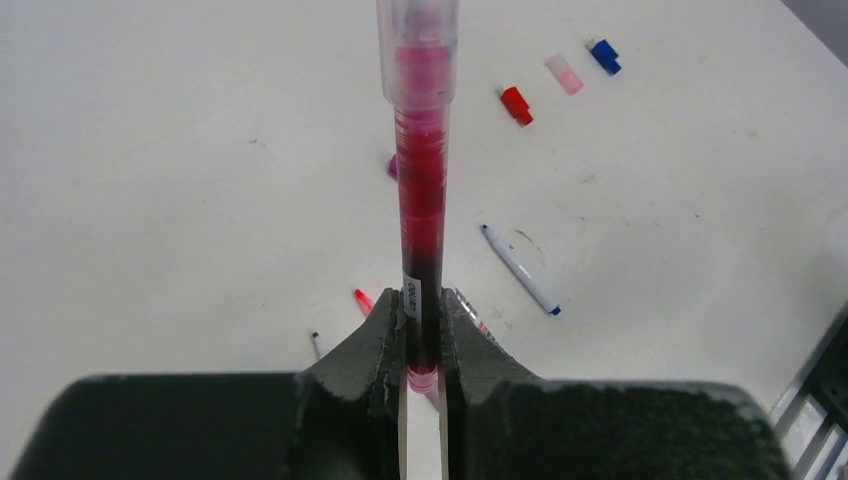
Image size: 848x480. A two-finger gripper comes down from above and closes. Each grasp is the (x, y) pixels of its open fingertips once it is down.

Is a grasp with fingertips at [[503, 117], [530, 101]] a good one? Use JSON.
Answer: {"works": true}

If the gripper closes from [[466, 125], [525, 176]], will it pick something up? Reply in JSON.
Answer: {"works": false, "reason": "misses"}

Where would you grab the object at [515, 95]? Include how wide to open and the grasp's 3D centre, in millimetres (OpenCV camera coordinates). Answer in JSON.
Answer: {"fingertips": [[486, 86], [545, 131]], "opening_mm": 65, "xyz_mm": [75, -117, 376]}

